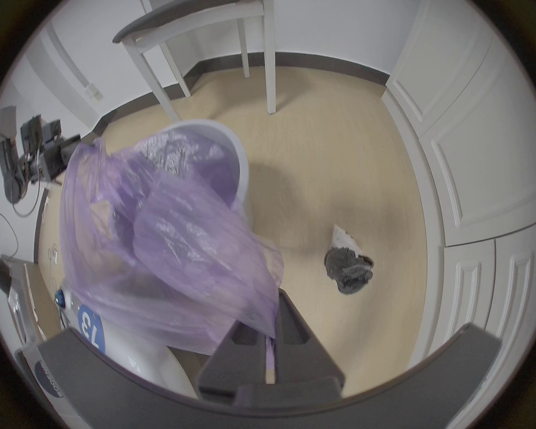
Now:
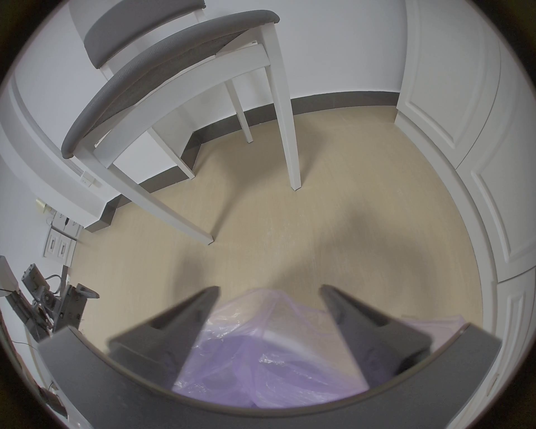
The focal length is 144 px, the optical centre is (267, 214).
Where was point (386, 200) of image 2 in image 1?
[344, 139]
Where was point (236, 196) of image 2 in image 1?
[221, 112]
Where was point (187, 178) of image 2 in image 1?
[183, 96]
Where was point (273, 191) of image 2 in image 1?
[252, 112]
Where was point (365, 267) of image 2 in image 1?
[309, 175]
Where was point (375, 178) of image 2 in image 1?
[340, 123]
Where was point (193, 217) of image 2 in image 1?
hidden
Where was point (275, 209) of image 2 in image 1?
[249, 123]
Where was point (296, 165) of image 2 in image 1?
[273, 90]
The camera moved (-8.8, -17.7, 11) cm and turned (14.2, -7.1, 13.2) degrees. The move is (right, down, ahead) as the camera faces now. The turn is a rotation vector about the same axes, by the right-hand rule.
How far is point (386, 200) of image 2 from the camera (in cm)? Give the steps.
In image 1: (344, 139)
Lens distortion: too large to triangulate
Depth by eye ≈ 36.5 cm
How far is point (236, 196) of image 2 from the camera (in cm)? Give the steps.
In image 1: (221, 112)
Lens distortion: too large to triangulate
Depth by eye ≈ 51.2 cm
